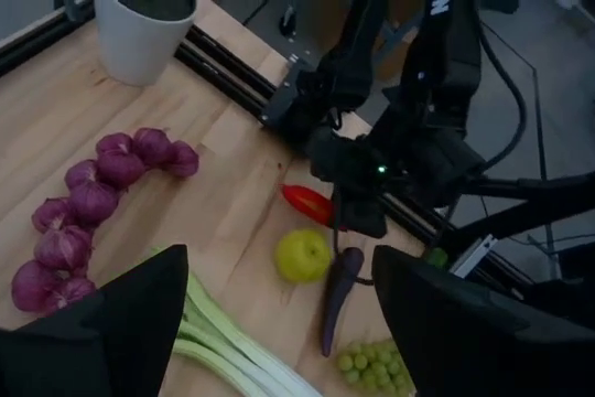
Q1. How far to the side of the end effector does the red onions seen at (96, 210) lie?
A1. 6.8 inches left

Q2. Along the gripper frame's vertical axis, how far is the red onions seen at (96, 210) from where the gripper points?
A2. 3.1 inches down

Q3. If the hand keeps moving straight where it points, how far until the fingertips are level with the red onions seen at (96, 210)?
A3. ~9.6 inches

